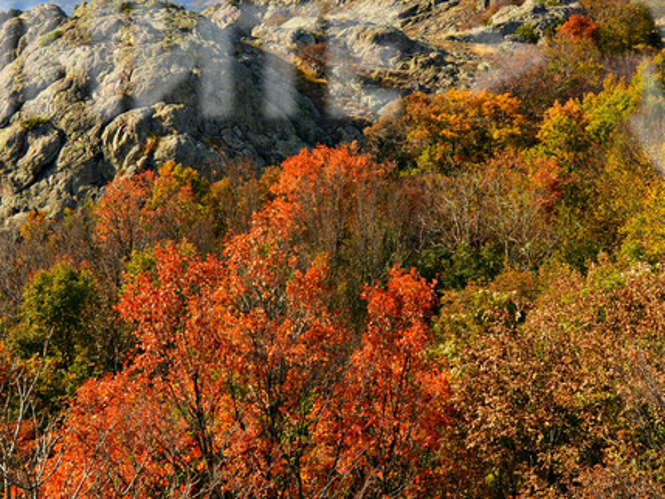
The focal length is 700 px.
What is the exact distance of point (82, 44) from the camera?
227 feet

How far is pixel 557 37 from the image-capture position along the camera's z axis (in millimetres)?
74072

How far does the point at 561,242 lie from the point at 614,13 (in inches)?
1927

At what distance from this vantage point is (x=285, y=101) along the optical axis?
6802 centimetres

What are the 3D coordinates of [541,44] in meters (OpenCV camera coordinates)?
(22.82, -22.68, 78.10)

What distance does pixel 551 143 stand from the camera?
45.2 m

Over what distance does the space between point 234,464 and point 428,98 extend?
166ft

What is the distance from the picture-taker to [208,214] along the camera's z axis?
45.4 meters

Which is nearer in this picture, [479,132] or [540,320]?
[540,320]

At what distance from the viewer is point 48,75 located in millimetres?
67496

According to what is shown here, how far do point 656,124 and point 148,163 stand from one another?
122 ft

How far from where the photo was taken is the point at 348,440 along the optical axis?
1904 centimetres

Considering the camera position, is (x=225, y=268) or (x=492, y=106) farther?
(x=492, y=106)

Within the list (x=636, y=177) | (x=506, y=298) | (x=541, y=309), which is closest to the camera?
(x=541, y=309)

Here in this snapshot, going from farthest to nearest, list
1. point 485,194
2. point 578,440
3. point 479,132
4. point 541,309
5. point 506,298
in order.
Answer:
1. point 479,132
2. point 485,194
3. point 506,298
4. point 541,309
5. point 578,440

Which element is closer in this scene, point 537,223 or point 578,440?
point 578,440

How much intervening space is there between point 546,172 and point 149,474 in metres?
32.1

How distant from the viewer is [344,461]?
18.8 m

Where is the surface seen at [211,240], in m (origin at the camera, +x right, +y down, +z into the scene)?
(-7.56, -0.57, 43.14)

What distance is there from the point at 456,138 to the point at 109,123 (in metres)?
30.0

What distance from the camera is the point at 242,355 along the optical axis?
17863 mm

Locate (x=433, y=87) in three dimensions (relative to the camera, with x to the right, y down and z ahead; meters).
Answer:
(10.02, -16.44, 71.18)

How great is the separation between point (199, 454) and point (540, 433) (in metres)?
8.36
